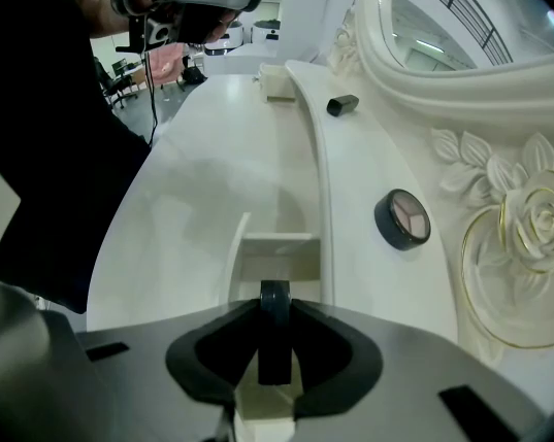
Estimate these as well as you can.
**Question:** Roughly how far is the black lipstick tube @ (x=344, y=105) from the thin dark round case @ (x=273, y=296) in the actual scene? Reply in plain English.
**Answer:** The direct distance between the black lipstick tube @ (x=344, y=105) and the thin dark round case @ (x=273, y=296) works out to 239mm.

**Question:** Roughly how far is the white vanity @ (x=204, y=190) from the round eyeshadow compact @ (x=401, y=217) in the actual scene? Reply in plain English.
**Answer:** The direct distance between the white vanity @ (x=204, y=190) and the round eyeshadow compact @ (x=401, y=217) works out to 231mm.

**Question:** Roughly how far is pixel (x=130, y=240) from pixel (x=388, y=168) in the actual scene? Reply in plain English.
**Answer:** The direct distance between pixel (x=130, y=240) and pixel (x=388, y=168) works out to 335mm.

**Question:** Roughly how far is pixel (x=149, y=271) from pixel (x=176, y=223) in the actual scene? Reply in plain English.
**Answer:** The direct distance between pixel (x=149, y=271) and pixel (x=176, y=223) works out to 71mm.

**Question:** Roughly how far is pixel (x=271, y=269) from pixel (x=172, y=135) in the actual scene? Reply in plain English.
**Answer:** The direct distance between pixel (x=271, y=269) and pixel (x=172, y=135) works out to 331mm.

**Question:** Tell me the distance from the camera to the round eyeshadow compact @ (x=401, y=217). Reply in plain English.
**Answer:** The depth at the round eyeshadow compact @ (x=401, y=217) is 97mm.

